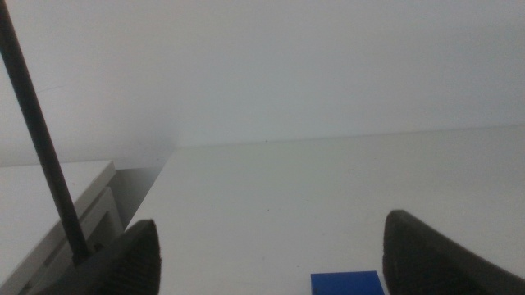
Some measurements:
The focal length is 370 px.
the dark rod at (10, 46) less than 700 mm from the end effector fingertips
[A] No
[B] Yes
[B]
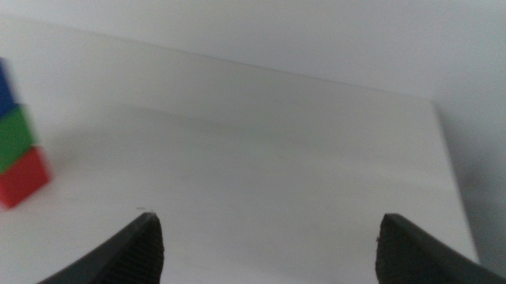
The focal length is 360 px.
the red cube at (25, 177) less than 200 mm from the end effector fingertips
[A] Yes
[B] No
[B]
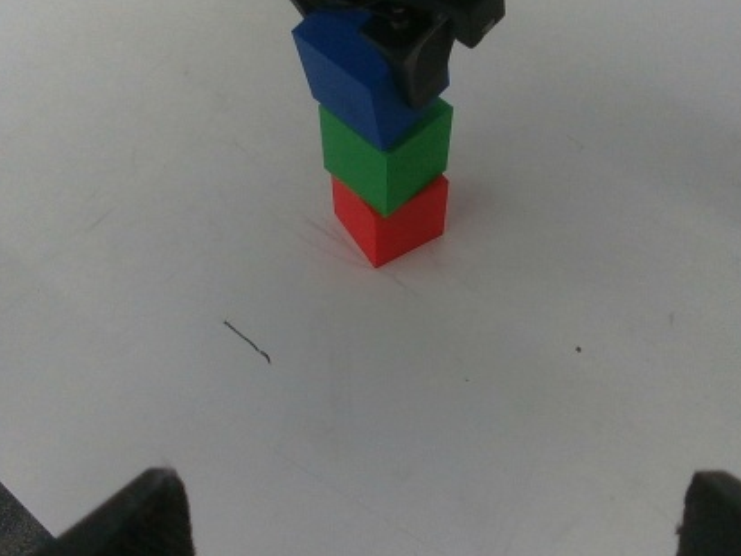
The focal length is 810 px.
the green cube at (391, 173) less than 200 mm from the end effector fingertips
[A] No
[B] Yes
[A]
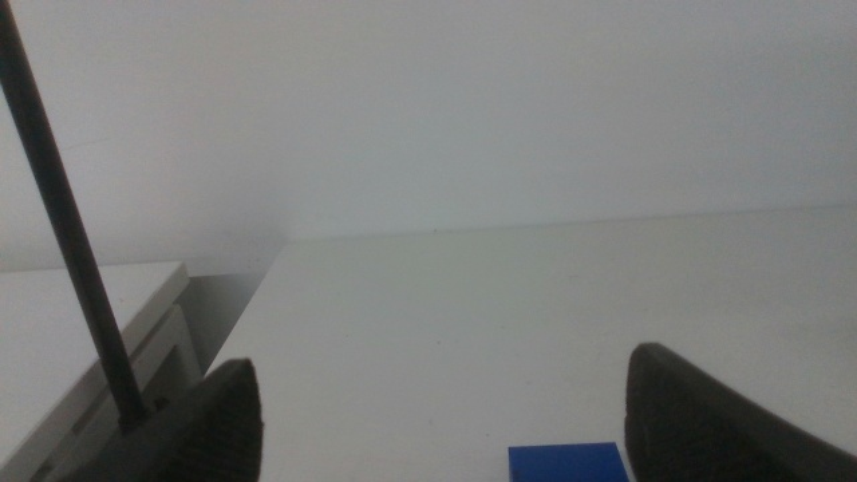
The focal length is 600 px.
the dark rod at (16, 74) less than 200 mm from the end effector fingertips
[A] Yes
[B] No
[B]
